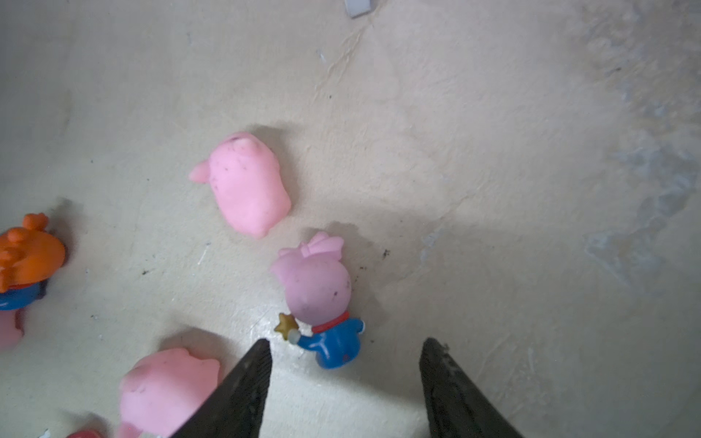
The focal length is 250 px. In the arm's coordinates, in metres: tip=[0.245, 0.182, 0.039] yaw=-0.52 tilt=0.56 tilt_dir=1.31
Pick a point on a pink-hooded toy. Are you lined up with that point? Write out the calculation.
Pink-hooded toy: pixel (239, 171)
Going straight down, the gripper lands at: (347, 345)
Gap right in the image: about -0.044 m
Gap up in the image: about 0.069 m
Image right, in the arm's axes = (cos(yaw), sin(yaw)) = (cos(-0.52), sin(-0.52)) = (0.868, -0.497)
Image up, in the arm's axes = (-sin(yaw), cos(yaw)) = (0.497, 0.868)
Move = gap right * image right + gap up * image up = -0.044 * (0.868, -0.497) + 0.069 * (0.497, 0.868) = (-0.004, 0.082) m
Goal = tip + move = (0.245, 0.182) + (-0.004, 0.082) = (0.241, 0.264) m
Length of the move = sqrt((-0.004)^2 + 0.082^2) = 0.082 m
Lined up (within 0.02 m)? 0.082 >= 0.02, so no
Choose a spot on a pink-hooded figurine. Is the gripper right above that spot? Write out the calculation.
Pink-hooded figurine: pixel (307, 268)
Going straight down, the gripper lands at: (347, 345)
Gap right in the image: about -0.016 m
Gap up in the image: about 0.031 m
Image right, in the arm's axes = (cos(yaw), sin(yaw)) = (cos(-0.52), sin(-0.52)) = (0.868, -0.497)
Image up, in the arm's axes = (-sin(yaw), cos(yaw)) = (0.497, 0.868)
Move = gap right * image right + gap up * image up = -0.016 * (0.868, -0.497) + 0.031 * (0.497, 0.868) = (0.002, 0.035) m
Goal = tip + move = (0.245, 0.182) + (0.002, 0.035) = (0.247, 0.217) m
Length of the move = sqrt(0.002^2 + 0.035^2) = 0.035 m
Lined up (within 0.02 m)? 0.035 >= 0.02, so no
